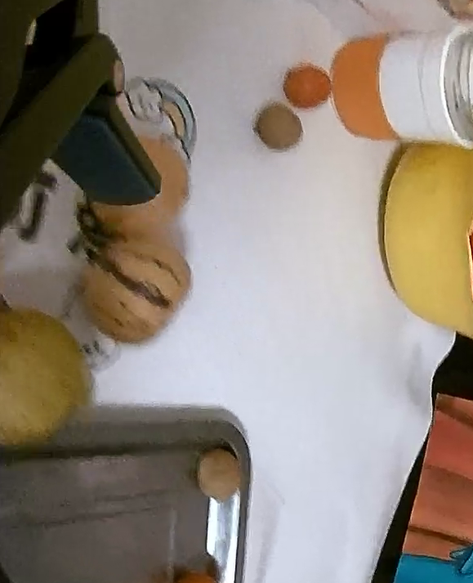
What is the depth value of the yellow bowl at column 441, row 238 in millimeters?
419 millimeters.
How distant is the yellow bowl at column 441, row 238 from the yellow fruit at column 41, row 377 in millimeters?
308 millimeters.
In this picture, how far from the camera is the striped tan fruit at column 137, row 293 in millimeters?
259 millimeters.
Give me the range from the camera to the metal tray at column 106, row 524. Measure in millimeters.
301 millimeters.
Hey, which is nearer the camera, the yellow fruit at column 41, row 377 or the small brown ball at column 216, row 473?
The yellow fruit.
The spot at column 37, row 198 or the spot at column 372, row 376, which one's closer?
The spot at column 37, row 198.
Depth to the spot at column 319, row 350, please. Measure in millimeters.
445 millimeters.
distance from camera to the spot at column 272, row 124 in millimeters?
359 millimeters.
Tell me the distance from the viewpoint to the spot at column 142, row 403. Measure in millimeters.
322 millimeters.
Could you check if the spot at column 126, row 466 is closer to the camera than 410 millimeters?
Yep.
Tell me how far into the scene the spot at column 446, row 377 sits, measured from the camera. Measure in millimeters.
837 millimeters.
